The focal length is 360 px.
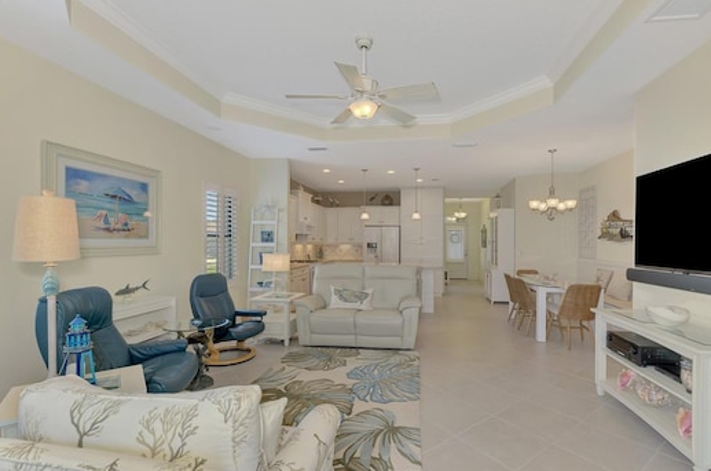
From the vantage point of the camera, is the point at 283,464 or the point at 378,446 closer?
the point at 283,464

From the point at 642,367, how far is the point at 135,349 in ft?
13.1

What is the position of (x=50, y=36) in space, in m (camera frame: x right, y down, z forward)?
(-2.14, -1.40, 2.71)

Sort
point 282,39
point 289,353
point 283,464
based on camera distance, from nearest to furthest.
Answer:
1. point 283,464
2. point 282,39
3. point 289,353

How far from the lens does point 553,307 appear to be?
531cm

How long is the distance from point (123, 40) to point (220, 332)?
286 centimetres

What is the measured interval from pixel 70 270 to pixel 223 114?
7.25 ft

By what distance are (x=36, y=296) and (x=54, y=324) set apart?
80 centimetres

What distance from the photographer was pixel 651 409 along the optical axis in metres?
2.50

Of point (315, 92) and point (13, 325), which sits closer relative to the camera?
point (13, 325)

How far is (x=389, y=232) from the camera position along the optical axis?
9204mm

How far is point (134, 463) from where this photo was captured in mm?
926

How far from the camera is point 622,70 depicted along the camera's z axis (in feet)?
9.30

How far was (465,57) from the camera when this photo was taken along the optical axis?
3.18m

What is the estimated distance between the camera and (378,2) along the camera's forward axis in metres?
2.50

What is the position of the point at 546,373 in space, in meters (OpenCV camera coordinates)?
(2.05, 1.47, 3.68)

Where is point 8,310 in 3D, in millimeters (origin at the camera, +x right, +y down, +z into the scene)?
(-2533, 554, 2805)

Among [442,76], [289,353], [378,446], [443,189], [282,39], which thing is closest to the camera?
[378,446]

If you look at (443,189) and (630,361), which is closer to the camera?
(630,361)

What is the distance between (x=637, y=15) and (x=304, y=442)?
10.1 feet

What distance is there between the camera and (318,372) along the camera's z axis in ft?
12.5

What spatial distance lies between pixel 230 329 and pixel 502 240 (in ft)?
20.2

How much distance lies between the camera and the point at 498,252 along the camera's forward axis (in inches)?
315
